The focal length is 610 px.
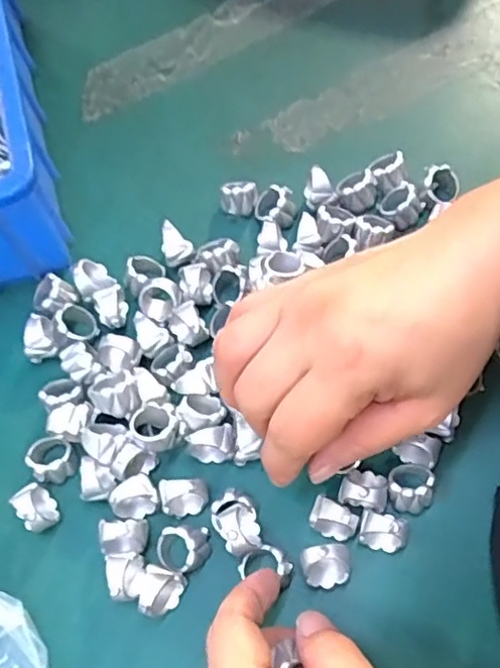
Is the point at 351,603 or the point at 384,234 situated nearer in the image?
the point at 351,603

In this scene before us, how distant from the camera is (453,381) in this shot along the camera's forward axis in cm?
21.8

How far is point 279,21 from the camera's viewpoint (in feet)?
1.433

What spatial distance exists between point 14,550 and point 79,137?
25.1 cm

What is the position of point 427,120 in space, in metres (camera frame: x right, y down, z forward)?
(0.108, -0.124, 0.384)

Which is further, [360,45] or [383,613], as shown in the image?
[360,45]

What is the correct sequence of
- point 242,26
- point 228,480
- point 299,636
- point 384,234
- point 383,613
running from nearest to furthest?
point 299,636 < point 383,613 < point 228,480 < point 384,234 < point 242,26

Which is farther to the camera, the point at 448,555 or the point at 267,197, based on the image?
the point at 267,197

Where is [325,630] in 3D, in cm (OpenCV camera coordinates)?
(2.9, 11.4, 21.9)

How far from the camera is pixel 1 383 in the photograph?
336 millimetres

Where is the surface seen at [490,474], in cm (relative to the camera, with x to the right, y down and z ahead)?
(11.4, 6.7, 27.4)

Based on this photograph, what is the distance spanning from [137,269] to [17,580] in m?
0.169

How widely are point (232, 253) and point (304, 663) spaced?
0.687 ft

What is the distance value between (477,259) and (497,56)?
0.237m

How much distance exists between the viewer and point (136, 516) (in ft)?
0.934

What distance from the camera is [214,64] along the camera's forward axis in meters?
0.429

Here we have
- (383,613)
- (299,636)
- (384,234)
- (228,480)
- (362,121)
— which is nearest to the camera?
(299,636)

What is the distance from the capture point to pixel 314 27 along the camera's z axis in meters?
0.430

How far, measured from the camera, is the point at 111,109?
0.417m

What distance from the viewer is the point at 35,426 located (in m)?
0.319

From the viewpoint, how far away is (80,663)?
0.258m

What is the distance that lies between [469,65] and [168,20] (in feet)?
0.657

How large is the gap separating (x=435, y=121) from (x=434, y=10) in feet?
0.314
